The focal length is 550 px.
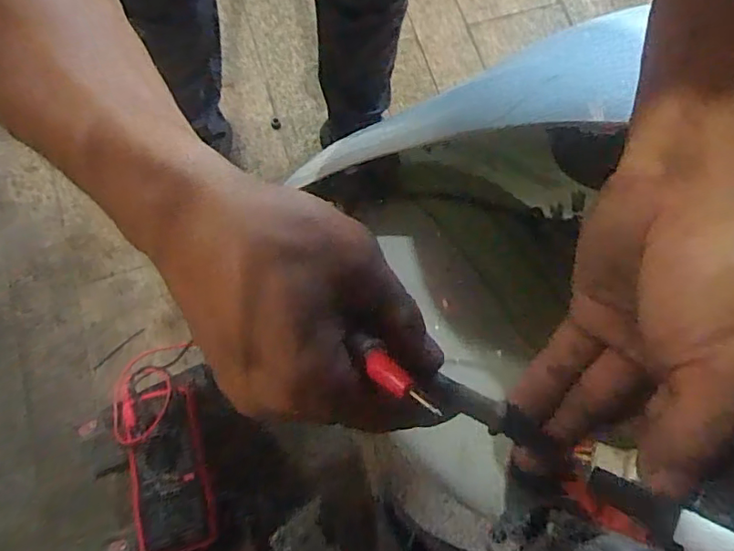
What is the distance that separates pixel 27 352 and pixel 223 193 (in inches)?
32.22

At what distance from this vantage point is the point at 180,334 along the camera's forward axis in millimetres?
849

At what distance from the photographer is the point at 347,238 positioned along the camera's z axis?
196mm

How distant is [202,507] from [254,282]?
21.45 inches

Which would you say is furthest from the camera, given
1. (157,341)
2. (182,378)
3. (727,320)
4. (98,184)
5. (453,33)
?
(453,33)

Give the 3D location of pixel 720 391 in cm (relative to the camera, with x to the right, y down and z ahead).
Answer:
(10.3, 3.4, 16.5)

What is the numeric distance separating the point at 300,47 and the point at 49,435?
76.5 centimetres

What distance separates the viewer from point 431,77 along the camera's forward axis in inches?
39.47

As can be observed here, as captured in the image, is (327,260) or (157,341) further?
(157,341)

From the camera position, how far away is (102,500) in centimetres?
80.7

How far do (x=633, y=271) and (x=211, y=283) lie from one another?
146 mm

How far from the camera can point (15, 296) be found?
0.844 metres

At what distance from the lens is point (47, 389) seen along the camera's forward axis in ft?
2.671

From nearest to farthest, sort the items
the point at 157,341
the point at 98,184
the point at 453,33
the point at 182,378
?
the point at 98,184 → the point at 182,378 → the point at 157,341 → the point at 453,33

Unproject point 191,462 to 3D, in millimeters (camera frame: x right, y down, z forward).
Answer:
(-206, 218, 637)

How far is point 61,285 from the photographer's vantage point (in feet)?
2.814

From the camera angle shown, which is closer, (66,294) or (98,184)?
(98,184)

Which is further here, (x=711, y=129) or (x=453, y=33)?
(x=453, y=33)

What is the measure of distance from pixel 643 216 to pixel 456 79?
0.899m

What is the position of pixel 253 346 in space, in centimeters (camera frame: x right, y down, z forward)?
(-3.7, 2.3, 18.0)

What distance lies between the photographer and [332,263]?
190 millimetres

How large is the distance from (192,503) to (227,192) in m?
0.547

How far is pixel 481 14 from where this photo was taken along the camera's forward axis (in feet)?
3.411
